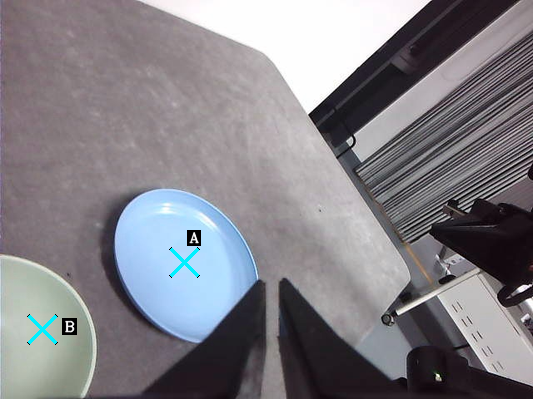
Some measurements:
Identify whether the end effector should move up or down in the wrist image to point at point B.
down
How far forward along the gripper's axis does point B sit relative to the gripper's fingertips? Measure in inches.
5.9
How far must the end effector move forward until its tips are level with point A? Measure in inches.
11.8
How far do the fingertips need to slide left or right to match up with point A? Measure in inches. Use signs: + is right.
-4.3
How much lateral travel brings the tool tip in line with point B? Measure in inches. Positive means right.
-7.5
